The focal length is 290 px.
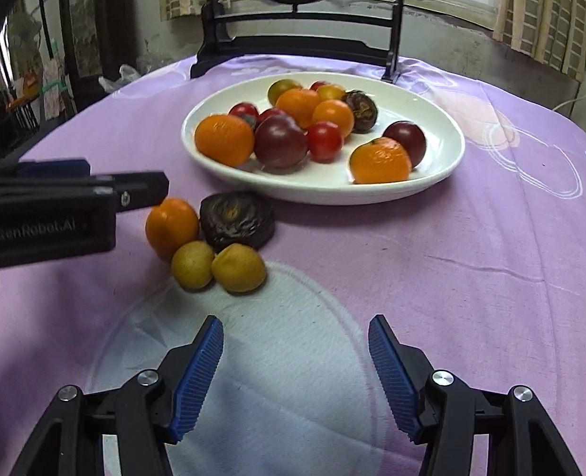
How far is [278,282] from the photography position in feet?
0.533

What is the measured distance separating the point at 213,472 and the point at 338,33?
46.77 inches

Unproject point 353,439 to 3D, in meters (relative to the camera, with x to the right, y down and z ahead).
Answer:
(0.027, 0.088, 0.104)

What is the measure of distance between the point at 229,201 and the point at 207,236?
0.085 ft

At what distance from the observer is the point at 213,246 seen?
0.549 feet

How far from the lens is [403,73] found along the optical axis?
431 millimetres

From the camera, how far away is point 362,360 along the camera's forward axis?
130 mm

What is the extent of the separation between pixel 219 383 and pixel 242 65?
53.2 centimetres

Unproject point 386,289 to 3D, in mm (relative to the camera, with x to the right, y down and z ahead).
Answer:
(52, 29, 157)

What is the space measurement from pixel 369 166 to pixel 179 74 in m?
0.468

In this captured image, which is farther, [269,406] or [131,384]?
[269,406]

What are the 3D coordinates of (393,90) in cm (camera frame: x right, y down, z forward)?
(11.8, -17.5, 29.9)

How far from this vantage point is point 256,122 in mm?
234

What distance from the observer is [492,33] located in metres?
0.622

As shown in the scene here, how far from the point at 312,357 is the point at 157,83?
0.507m

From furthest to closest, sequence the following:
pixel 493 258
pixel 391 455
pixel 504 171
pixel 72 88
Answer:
pixel 72 88
pixel 504 171
pixel 493 258
pixel 391 455

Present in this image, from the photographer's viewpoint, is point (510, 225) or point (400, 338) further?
point (510, 225)

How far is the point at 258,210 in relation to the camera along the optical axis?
17.1cm

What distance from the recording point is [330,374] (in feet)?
0.415

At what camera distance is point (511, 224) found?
0.188 m

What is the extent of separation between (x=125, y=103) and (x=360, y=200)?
0.411 meters

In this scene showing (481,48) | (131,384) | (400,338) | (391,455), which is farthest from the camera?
(481,48)

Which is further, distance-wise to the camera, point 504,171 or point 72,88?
point 72,88
